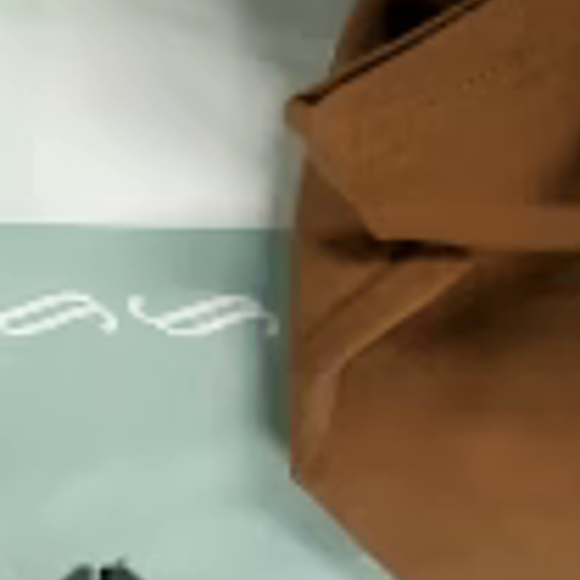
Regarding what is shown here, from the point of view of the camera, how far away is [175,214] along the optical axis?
0.29m

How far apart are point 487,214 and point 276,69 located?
0.06m

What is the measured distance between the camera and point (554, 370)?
11.69 inches

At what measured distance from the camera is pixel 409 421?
0.29 metres

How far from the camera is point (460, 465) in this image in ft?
0.97

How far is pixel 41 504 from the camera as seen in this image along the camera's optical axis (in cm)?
29.8

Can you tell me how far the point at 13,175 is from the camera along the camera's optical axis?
27.9 cm

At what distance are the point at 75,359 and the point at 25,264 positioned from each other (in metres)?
0.03

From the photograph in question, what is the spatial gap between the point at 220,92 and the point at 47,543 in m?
0.11

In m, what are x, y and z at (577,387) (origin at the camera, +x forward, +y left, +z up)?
(0.299, -0.063, -0.022)

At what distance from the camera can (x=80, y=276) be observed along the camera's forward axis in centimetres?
29.0

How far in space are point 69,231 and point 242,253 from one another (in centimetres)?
4.1

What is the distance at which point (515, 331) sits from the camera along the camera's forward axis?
295 mm

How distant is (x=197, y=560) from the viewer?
312mm

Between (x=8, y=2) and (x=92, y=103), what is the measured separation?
0.092 ft

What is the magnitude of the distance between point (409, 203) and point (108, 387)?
0.279ft

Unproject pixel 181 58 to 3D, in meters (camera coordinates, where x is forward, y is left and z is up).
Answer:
(0.284, 0.024, 0.051)

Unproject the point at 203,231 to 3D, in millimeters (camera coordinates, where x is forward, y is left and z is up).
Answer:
(294, 20, 13)
